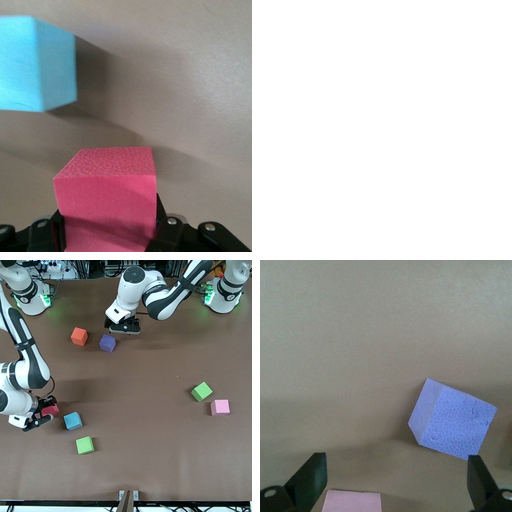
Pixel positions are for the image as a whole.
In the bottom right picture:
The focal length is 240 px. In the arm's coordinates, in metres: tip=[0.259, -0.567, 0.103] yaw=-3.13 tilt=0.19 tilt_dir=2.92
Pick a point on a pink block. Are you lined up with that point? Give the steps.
Pink block: at (351, 506)
Where the gripper would land: (386, 419)
Offset right in the picture ≈ -0.041 m
Offset up in the picture ≈ -0.086 m
Picture right, in the arm's axes = (cos(yaw), sin(yaw)) = (cos(-3.13), sin(-3.13)) = (-1.000, -0.012)
Picture up, in the arm's axes = (-sin(yaw), cos(yaw)) = (0.012, -1.000)
Move = offset right · picture right + offset up · picture up = -0.041 · (-1.000, -0.012) + (-0.086) · (0.012, -1.000) = (0.040, 0.086) m
New position = tip + move = (0.259, -0.567) + (0.040, 0.086) = (0.299, -0.481) m
Distance to move = √(0.040² + 0.086²) = 0.095 m
Lined up (within 0.02 m)? 0.095 ≥ 0.02, so no
